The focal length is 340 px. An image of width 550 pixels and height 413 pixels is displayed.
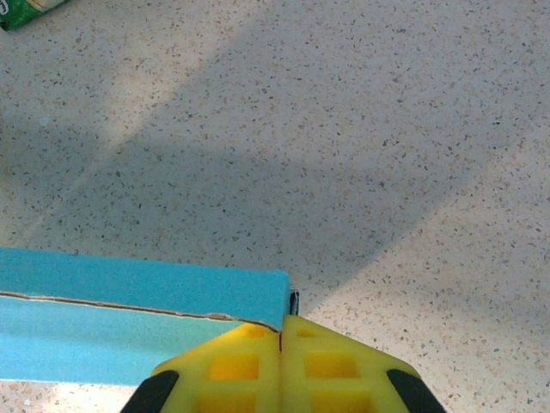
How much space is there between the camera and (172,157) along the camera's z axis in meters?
0.244

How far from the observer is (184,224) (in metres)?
0.234

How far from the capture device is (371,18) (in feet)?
0.877

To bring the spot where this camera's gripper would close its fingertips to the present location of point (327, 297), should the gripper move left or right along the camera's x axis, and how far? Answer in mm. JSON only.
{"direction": "right", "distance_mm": 33}

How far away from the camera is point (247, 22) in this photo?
266mm

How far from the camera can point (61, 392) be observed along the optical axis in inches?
8.38

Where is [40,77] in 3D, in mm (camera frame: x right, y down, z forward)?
(-182, -102, 257)

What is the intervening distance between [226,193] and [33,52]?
0.192 m

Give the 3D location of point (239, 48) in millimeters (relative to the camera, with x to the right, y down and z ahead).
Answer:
(-29, -126, 262)

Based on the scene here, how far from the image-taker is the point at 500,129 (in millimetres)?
249

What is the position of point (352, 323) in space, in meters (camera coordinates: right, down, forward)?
(0.050, 0.075, 0.222)

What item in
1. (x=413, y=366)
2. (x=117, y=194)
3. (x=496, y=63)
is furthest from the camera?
(x=496, y=63)

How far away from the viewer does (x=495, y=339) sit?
22.0 cm

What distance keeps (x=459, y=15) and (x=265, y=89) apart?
0.169m

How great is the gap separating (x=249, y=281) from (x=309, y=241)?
0.474ft

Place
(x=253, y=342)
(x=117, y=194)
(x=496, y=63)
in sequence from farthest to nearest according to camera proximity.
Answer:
1. (x=496, y=63)
2. (x=117, y=194)
3. (x=253, y=342)

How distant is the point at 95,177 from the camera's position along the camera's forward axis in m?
0.241

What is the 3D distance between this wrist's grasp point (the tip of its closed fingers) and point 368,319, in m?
0.147

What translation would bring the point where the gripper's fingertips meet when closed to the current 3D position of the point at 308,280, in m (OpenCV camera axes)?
(0.020, 0.013, 0.134)

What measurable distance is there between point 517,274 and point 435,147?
4.10 inches

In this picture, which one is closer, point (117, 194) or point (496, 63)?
point (117, 194)

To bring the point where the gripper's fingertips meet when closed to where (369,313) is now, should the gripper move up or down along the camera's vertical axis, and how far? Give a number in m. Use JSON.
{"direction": "down", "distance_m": 0.034}

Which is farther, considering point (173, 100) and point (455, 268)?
point (173, 100)

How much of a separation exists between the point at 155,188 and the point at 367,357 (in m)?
0.206

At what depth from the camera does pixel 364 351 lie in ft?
0.231

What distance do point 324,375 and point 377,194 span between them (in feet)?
0.601

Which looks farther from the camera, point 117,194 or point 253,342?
point 117,194
